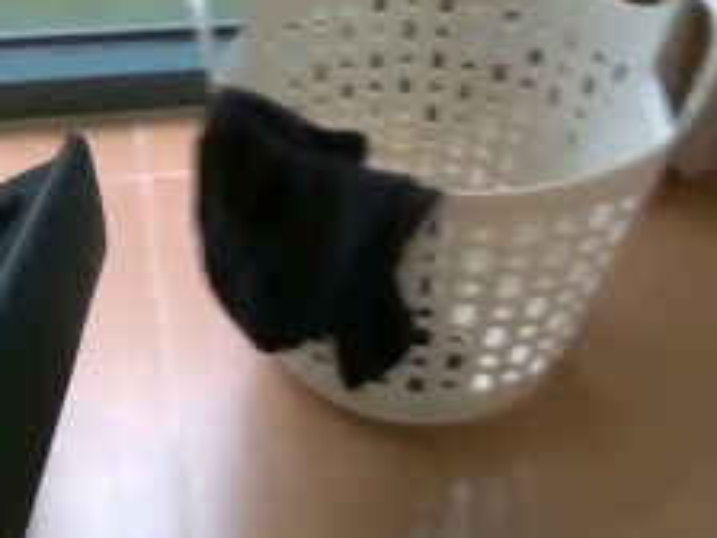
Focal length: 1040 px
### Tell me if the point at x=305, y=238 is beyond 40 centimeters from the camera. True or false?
True

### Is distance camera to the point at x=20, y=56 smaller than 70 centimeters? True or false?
False

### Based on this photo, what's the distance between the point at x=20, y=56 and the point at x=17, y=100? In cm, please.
7.9 centimeters

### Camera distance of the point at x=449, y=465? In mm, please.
934 millimeters

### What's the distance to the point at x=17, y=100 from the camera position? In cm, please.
126.8 centimeters

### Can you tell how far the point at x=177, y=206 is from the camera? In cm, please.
115.0 centimeters

